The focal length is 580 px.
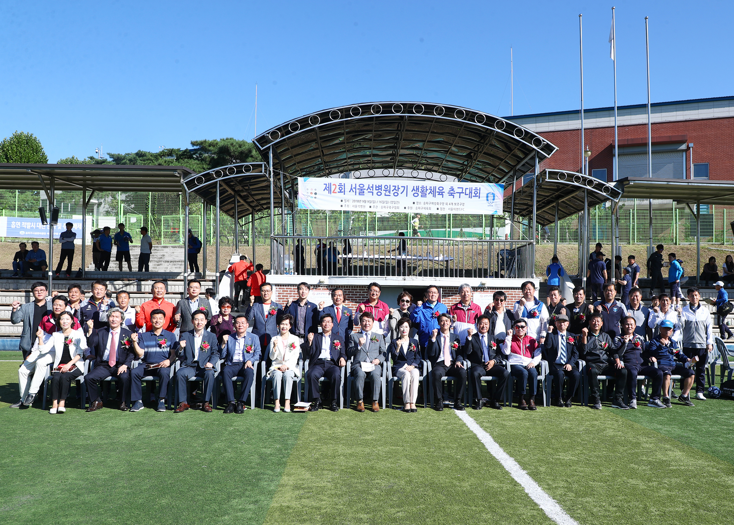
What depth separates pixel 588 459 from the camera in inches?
214

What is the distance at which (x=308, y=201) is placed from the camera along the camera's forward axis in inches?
543

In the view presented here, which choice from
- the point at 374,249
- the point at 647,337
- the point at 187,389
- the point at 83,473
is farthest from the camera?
the point at 374,249

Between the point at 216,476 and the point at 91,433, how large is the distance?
2176mm

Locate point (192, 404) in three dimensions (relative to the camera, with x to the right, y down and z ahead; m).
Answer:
(-2.30, 1.88, 7.71)

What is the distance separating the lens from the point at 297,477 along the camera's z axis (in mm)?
4895

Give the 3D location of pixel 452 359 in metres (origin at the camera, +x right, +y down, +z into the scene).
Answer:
(1.16, 1.33, 7.95)

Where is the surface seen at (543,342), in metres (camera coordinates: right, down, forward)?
(2.49, 1.12, 8.23)

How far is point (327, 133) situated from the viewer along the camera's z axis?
14.2 m

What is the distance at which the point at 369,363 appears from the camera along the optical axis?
778cm

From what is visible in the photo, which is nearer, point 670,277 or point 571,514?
point 571,514

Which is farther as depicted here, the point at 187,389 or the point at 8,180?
the point at 8,180

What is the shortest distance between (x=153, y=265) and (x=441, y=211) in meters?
13.5

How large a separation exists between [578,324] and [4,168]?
13.3m

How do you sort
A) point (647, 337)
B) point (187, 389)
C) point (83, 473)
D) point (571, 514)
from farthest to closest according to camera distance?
point (647, 337), point (187, 389), point (83, 473), point (571, 514)

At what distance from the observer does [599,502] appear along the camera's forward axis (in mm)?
4355

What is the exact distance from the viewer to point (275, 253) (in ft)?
45.6

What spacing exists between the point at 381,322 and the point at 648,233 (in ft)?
75.3

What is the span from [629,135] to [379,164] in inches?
898

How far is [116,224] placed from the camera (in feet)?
87.9

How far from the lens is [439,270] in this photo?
46.4ft

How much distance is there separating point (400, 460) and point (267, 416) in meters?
2.32

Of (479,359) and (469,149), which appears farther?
(469,149)
